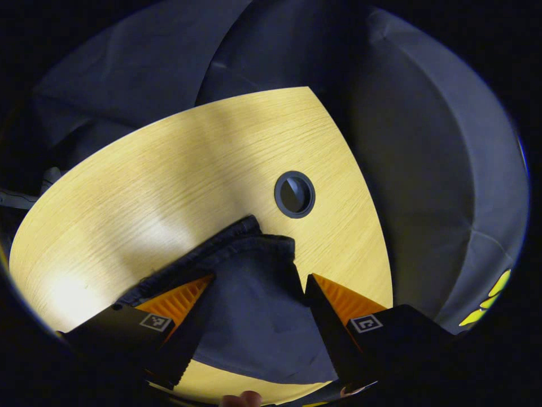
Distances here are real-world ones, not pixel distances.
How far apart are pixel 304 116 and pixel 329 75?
4.17 inches

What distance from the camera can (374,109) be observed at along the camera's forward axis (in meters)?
0.19

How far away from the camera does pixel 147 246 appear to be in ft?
0.41

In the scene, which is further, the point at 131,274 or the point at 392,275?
the point at 392,275

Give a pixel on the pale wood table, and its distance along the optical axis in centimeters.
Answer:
(144, 181), 12.9 centimeters

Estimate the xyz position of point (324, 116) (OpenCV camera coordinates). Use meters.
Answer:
(0.086, -0.158, 0.248)

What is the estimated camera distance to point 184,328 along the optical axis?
2.63 inches

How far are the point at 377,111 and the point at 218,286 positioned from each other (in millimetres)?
305

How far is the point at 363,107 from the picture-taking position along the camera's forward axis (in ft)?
0.66

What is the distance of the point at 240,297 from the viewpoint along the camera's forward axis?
0.15m

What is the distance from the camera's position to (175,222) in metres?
0.14

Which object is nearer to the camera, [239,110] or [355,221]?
[239,110]

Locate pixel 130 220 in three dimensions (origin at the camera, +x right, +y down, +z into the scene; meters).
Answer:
(-0.121, 0.015, 0.120)

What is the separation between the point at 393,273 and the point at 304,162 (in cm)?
37.5

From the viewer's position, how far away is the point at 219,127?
0.17m

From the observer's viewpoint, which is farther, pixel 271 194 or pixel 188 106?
pixel 188 106

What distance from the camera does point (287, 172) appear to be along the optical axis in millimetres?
198

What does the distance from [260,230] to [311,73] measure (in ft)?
0.98

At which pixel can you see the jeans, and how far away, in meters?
[252,305], 0.149 meters
